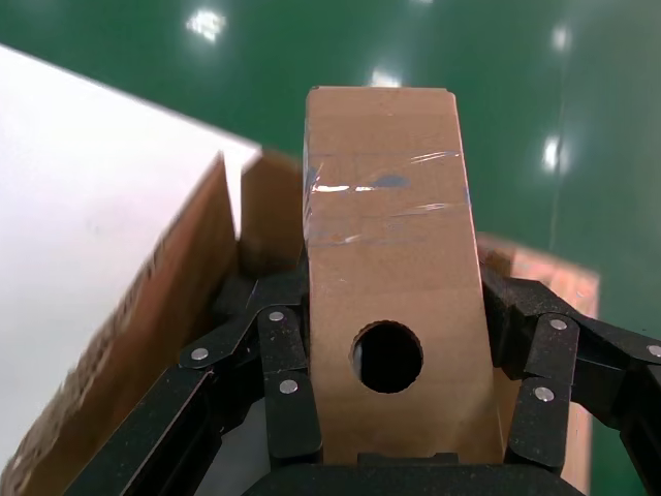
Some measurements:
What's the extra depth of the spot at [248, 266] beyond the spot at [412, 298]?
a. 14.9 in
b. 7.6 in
a.
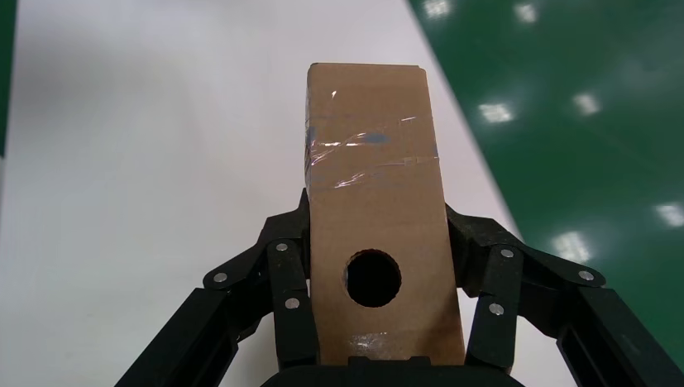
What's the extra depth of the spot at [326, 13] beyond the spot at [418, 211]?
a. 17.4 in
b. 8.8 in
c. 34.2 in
a.
